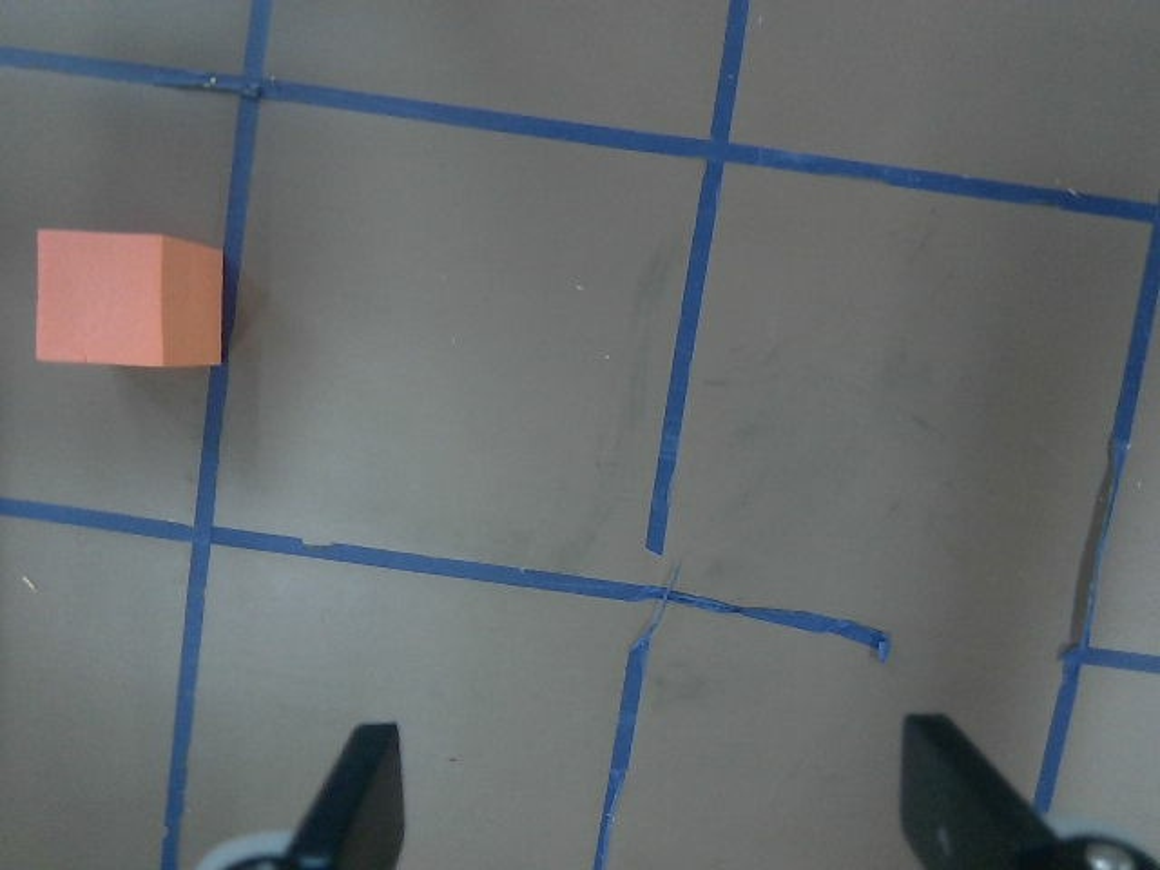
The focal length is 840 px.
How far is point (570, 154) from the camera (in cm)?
43.5
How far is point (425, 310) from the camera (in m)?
0.444
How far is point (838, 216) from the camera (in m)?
0.437
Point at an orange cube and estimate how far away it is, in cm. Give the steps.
Pixel: (122, 298)
Endpoints: (128, 365), (131, 234)
Apparent span = sqrt((131 - 128)**2 + (365 - 234)**2) = 131 px
Physical span ~ 5.9 cm
Depth = focal length * physical span / apparent span = 840 * 5.9 / 131 = 37.8 cm
